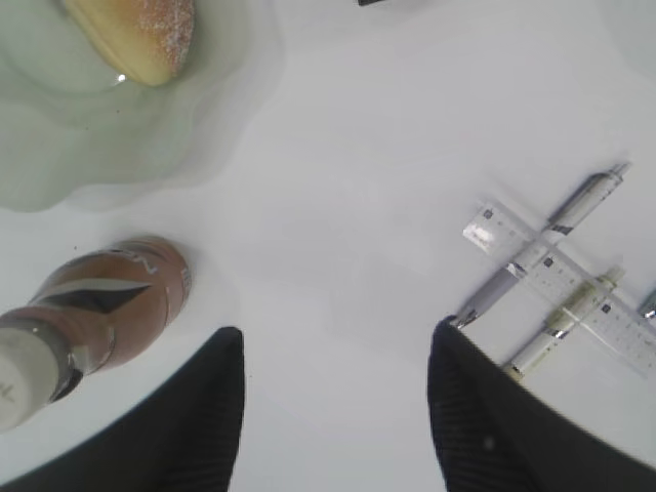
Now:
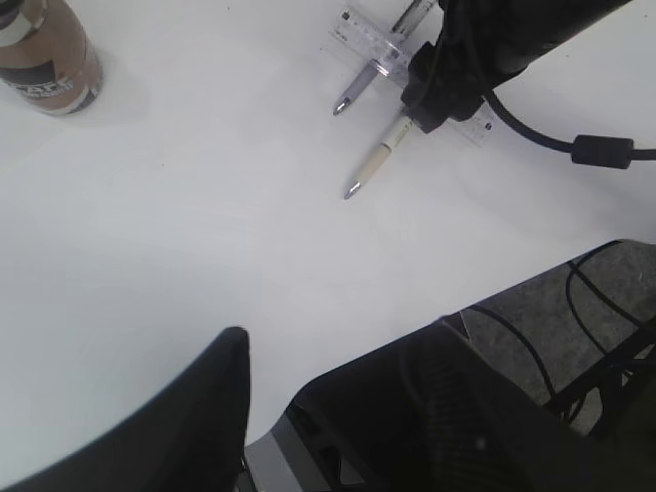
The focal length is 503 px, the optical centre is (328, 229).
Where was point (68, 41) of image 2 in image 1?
[143, 337]
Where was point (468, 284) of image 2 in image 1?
out of view
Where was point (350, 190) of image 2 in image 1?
hidden
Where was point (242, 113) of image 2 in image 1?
[343, 324]
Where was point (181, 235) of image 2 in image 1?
[262, 456]
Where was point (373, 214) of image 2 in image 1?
hidden
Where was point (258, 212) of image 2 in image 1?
[349, 437]
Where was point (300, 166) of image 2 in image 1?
[405, 388]
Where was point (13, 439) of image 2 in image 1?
out of view
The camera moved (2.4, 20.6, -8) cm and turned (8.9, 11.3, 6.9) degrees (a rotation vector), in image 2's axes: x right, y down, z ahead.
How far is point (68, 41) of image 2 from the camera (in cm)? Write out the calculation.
In image 1: (143, 337)
Lens distortion: small
Without the rotation = (143, 337) rotated by (-8.9, -11.3, -6.9) degrees = (28, 470)
Shift in y = 470 - 41 = 429 px
Pixels from centre = 470 - 229 = 241 px
Depth = (focal length · move down - pixels from centre · move ahead) / shift = (503 · 20.6 - 241 · (-8)) / 429 = (10361.8 - (-1928)) / 429 = 12289.8 / 429 = 28.6 cm
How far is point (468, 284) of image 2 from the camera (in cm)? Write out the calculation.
In image 1: out of view, so can't triangulate
Estimated depth ≈ 43.2 cm
